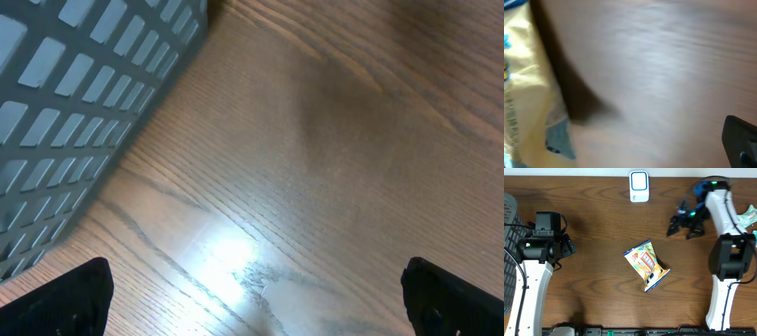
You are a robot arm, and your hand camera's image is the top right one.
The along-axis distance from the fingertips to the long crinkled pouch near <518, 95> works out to 0.085 m.
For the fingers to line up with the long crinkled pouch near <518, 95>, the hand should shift 0.074 m left.
